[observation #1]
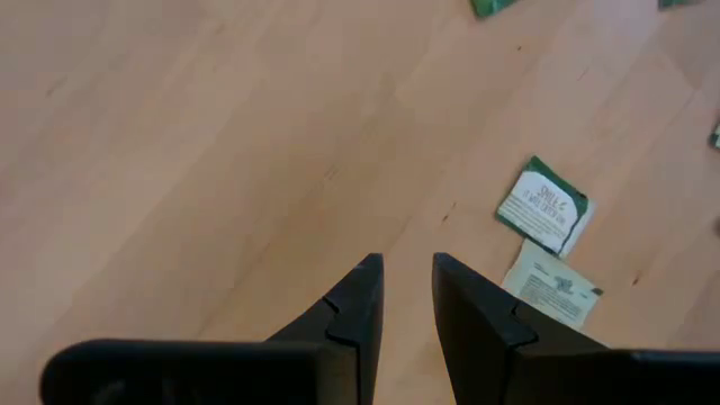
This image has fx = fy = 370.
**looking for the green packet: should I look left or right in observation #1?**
Right.

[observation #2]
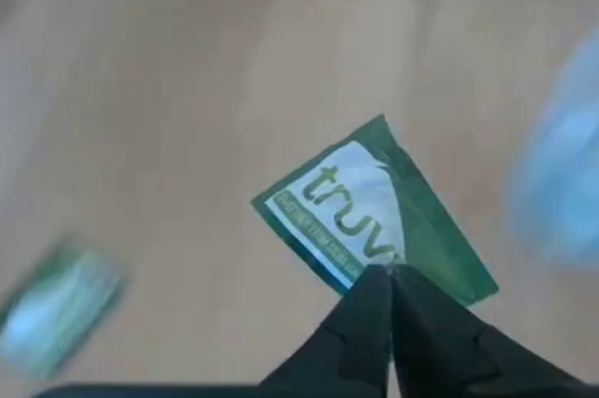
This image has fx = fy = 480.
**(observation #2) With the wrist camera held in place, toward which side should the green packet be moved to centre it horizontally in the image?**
Right.

